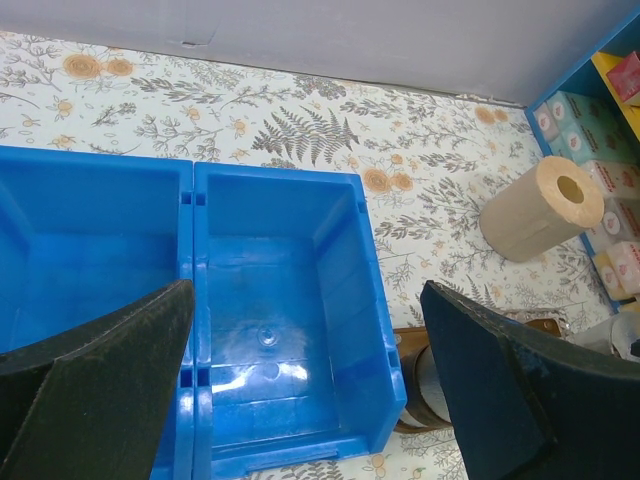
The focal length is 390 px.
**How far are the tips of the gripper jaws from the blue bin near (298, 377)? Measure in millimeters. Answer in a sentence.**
Measured from the fingertips, the blue bin near (298, 377) is 259 mm away.

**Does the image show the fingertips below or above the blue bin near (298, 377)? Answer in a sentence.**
The fingertips appear above the blue bin near (298, 377) in the image.

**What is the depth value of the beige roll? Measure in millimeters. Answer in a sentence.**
The camera sees the beige roll at a depth of 459 mm.

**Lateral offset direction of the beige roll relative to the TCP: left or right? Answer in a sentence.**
In this image, the beige roll sits on the gripper's right.

